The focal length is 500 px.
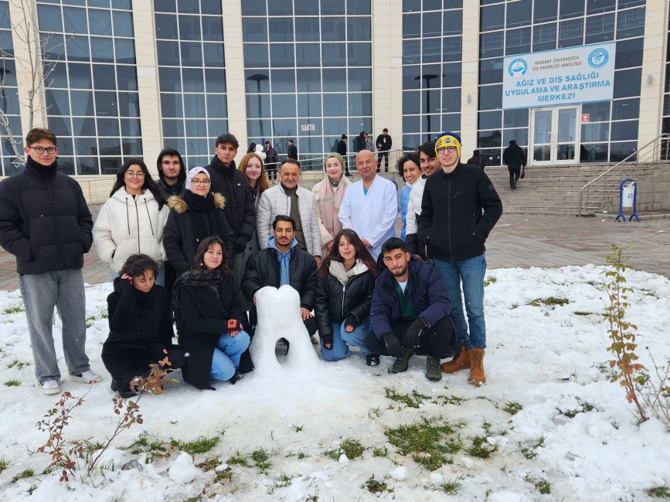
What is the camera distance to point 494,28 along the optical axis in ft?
76.1

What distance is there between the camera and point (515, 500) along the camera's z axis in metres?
2.60

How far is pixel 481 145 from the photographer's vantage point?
23758mm

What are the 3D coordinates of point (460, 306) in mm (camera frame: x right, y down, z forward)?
(1078, 480, 4339)

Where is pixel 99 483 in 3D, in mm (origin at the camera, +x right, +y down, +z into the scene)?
(-1297, 1282, 2716)

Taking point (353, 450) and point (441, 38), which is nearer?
point (353, 450)

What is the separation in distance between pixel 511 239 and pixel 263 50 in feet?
55.5

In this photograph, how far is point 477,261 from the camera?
4088 mm

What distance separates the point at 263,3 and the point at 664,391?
79.5 feet

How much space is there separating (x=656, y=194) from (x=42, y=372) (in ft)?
62.9

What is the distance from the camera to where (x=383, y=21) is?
2373 cm

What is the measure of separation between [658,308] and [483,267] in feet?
10.2

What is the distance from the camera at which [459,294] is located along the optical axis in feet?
14.2

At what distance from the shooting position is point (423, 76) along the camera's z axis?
24077 millimetres

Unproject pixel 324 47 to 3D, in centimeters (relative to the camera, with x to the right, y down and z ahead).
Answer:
(-49, -977, 2406)

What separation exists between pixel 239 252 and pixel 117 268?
1104 mm

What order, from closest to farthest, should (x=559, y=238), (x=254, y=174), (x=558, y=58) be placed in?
(x=254, y=174), (x=559, y=238), (x=558, y=58)

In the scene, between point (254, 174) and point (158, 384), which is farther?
point (254, 174)

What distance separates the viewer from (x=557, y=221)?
1521 cm

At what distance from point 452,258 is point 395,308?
65 cm

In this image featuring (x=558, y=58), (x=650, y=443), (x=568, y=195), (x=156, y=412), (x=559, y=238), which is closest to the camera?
(x=650, y=443)

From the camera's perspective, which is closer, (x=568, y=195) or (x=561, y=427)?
(x=561, y=427)

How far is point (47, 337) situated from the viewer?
13.1 ft
